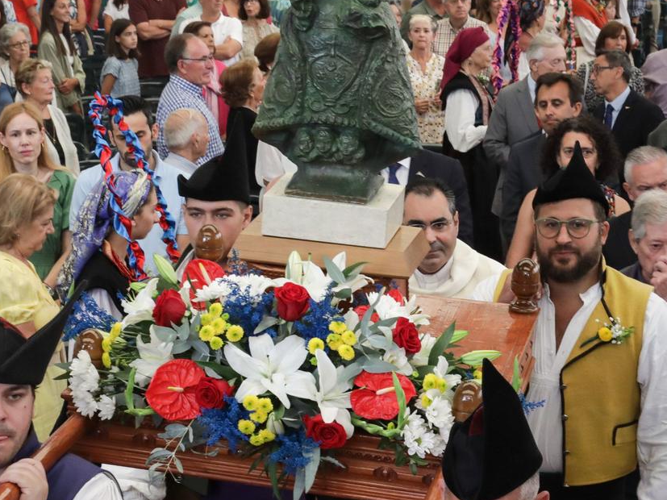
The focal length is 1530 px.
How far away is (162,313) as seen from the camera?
3.93 metres

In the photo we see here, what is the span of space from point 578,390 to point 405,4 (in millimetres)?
8817

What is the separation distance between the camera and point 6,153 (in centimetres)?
763

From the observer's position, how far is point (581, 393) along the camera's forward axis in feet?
15.8

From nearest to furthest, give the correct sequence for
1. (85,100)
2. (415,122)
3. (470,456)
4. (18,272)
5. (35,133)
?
(470,456), (415,122), (18,272), (35,133), (85,100)

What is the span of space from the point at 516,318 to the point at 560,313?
455 mm

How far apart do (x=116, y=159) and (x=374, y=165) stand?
1908 millimetres

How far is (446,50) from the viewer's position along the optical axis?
1092 cm

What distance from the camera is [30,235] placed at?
5.98 metres

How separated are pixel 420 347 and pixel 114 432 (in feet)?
2.67

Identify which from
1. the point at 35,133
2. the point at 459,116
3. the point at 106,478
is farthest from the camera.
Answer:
the point at 459,116

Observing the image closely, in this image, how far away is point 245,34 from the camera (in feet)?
38.0

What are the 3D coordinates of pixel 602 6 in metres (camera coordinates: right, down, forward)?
(2.28, -2.07, 12.83)

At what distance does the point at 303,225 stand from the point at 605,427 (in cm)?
116

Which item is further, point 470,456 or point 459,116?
point 459,116

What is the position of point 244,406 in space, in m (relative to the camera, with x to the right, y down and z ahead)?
(-0.22, 0.38, 3.75)

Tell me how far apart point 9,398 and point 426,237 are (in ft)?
6.06

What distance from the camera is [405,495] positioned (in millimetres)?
3709

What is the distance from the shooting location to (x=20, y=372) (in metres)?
3.73

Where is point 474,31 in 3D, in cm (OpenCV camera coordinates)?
(91, -141, 974)

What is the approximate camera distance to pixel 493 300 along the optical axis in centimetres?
519

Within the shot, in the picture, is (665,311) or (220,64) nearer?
(665,311)
